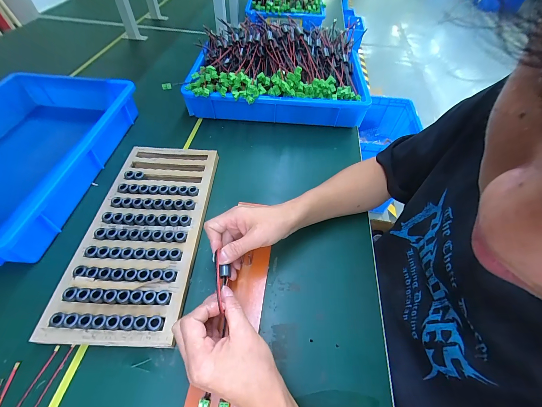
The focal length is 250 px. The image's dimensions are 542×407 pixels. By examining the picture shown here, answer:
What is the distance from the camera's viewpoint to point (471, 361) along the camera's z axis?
227mm

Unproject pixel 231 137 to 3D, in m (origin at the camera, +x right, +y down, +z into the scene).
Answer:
(-0.091, -0.151, 0.569)

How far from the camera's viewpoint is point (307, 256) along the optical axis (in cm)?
41.9

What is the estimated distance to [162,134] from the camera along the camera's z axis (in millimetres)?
629

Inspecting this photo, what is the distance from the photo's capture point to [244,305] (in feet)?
1.175

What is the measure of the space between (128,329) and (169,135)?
1.524 ft

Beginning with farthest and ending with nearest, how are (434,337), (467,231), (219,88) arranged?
1. (219,88)
2. (434,337)
3. (467,231)

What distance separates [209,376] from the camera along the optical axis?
0.785 ft

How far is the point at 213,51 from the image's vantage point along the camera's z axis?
628mm

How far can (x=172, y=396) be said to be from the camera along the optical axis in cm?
30.1

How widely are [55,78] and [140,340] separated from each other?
1.965ft

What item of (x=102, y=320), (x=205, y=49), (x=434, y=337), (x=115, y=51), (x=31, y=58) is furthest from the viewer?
(x=31, y=58)

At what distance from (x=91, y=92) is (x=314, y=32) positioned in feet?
1.877

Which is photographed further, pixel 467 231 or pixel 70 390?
pixel 70 390

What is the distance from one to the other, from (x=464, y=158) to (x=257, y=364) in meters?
0.315

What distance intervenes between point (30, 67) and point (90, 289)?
1275mm

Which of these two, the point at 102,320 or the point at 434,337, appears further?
the point at 102,320

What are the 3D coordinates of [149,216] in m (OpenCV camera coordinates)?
(-0.200, 0.021, 0.409)

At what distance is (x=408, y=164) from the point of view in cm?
37.8

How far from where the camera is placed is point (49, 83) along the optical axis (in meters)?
0.562

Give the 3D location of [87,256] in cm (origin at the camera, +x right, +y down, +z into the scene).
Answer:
(-27.2, 7.9, 36.9)

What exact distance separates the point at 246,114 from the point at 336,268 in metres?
0.397

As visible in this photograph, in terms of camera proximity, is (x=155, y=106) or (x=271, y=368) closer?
(x=271, y=368)
